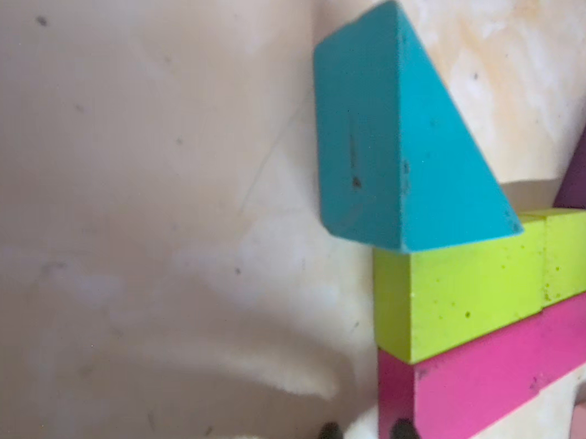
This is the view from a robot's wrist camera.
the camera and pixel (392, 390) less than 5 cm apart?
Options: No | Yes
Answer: No
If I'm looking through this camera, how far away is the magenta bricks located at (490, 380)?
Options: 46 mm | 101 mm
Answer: 101 mm
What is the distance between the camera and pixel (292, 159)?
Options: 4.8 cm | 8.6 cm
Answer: 8.6 cm
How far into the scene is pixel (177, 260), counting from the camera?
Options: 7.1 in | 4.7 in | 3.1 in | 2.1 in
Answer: 3.1 in
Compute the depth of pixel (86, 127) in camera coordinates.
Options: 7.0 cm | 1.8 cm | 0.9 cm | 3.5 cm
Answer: 7.0 cm
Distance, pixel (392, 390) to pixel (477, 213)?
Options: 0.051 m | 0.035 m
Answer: 0.051 m
